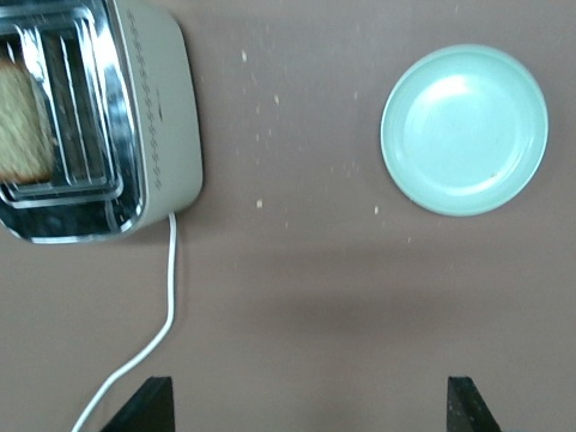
Which side of the frame should the arm head for if it wants to avoid the toaster: left or right?
Options: right | left
right
If we cropped this photo down to only its left half, would the toaster still be in it?
Options: no | yes
yes
